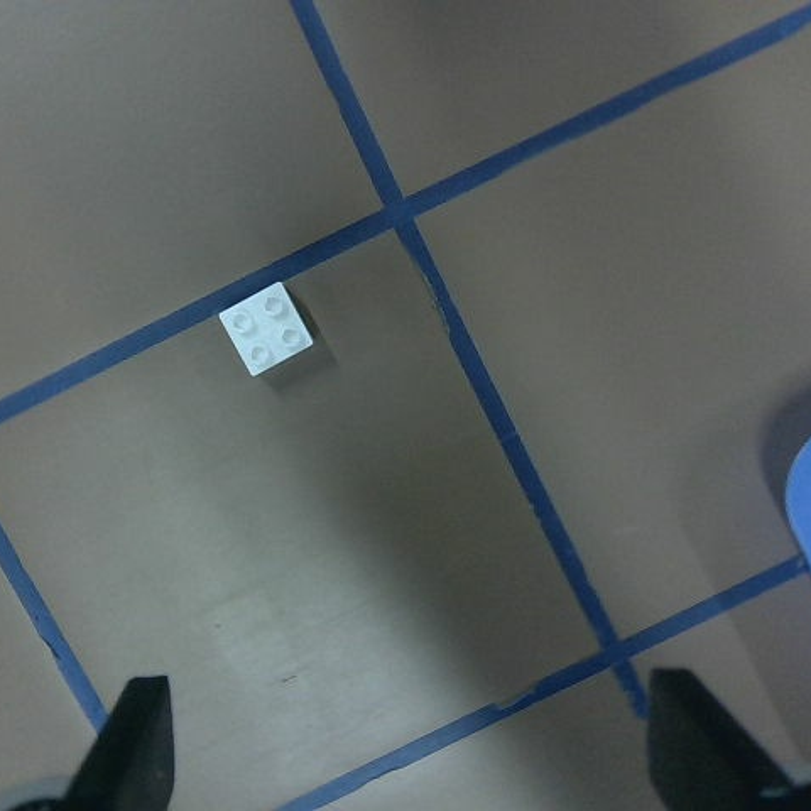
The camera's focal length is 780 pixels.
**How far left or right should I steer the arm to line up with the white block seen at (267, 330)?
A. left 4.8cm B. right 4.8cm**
A

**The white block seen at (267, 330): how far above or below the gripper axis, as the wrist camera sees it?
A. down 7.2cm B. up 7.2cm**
B

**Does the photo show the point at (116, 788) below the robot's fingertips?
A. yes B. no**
A

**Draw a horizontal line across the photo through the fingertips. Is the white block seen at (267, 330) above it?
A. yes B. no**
A

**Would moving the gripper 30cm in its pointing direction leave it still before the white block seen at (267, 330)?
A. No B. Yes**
A

